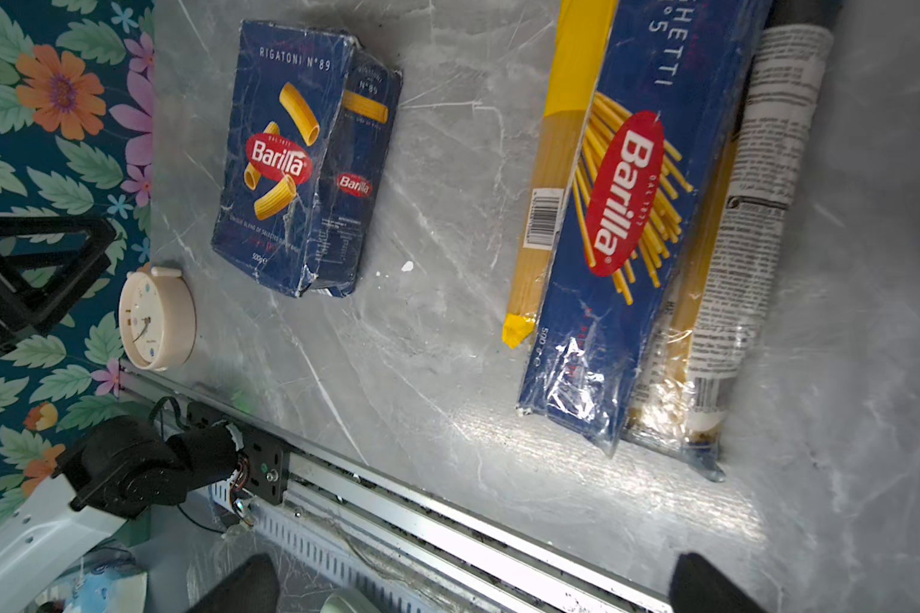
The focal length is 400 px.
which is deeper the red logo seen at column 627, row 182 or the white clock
The white clock.
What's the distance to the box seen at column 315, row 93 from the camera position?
Around 33.3 cm.
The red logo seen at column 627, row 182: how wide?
Around 3.2 cm.
